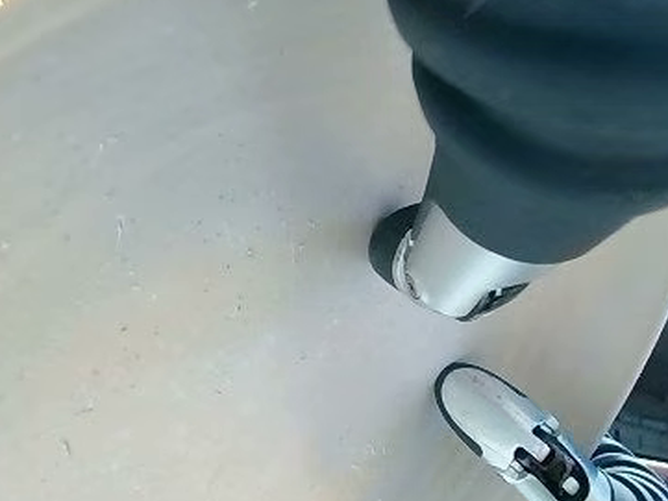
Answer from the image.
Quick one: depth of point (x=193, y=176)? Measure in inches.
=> Around 3.7 in.
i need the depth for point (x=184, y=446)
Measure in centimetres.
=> Roughly 13.3 cm from the viewpoint.
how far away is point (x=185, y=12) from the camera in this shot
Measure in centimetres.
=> Estimated at 7.1 cm.
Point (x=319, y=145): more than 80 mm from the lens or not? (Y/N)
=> Y
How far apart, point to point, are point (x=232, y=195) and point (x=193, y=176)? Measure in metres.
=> 0.010 m
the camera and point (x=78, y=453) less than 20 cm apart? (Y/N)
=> Y
